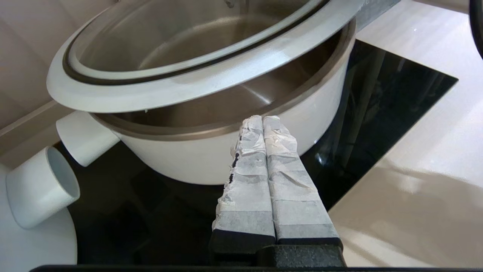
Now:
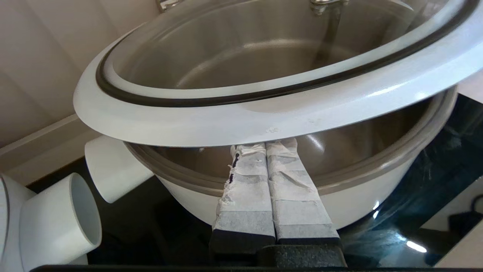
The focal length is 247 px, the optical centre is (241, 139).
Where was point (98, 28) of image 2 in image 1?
[58, 20]
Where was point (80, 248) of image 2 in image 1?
[62, 199]
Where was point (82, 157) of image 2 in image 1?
[59, 142]
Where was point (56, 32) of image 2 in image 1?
[16, 26]
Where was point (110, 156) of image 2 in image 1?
[80, 128]
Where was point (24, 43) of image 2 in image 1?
out of view
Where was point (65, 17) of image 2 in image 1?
[24, 11]
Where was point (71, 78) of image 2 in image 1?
[38, 70]
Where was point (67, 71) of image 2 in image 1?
[33, 63]
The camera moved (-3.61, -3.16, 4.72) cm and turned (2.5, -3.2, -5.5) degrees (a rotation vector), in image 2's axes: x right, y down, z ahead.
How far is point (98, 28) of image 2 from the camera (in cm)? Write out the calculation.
Same point in image 1: (58, 20)
Lens distortion: small
Without the rotation = (58, 20) rotated by (-2.5, 3.2, 5.5) degrees = (93, 22)
Parallax in y = 22 - 28 = -6 px, too small to triangulate
Depth ≈ 35.7 cm
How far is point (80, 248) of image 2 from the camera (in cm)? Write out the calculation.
Same point in image 1: (62, 199)
Lens distortion: small
Without the rotation = (62, 199) rotated by (-2.5, 3.2, 5.5) degrees = (75, 192)
Parallax in y = 192 - 248 = -56 px
Pixels from centre = 192 - 139 = 53 px
Depth = (focal length × move down - pixels from centre × move ahead) / parallax = (247 × (-3.16) - 53 × 4.72) / (-56) = (-780.52 - 250.16) / (-56) = -1030.68 / (-56) = 18.4 cm
